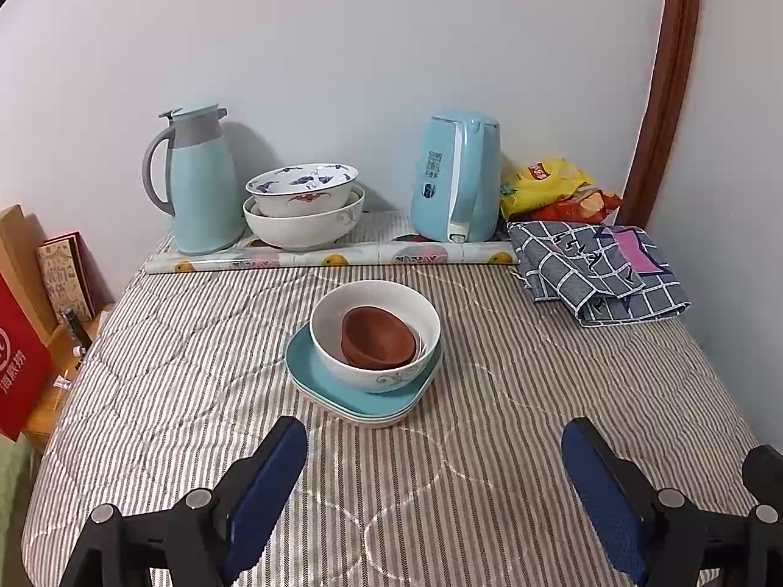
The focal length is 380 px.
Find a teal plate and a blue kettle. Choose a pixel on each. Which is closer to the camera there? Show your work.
Teal plate: pixel (306, 369), depth ≈ 36.2 cm
Blue kettle: pixel (459, 168), depth ≈ 50.4 cm
Compare the depths: 36.2 < 50.4
Answer: teal plate
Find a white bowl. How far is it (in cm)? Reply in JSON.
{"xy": [395, 297], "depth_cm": 38.7}
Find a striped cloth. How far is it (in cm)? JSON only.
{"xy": [432, 545], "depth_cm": 26.5}
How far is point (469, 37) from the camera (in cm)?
50.5
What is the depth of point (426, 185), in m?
0.55
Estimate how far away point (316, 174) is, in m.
0.60
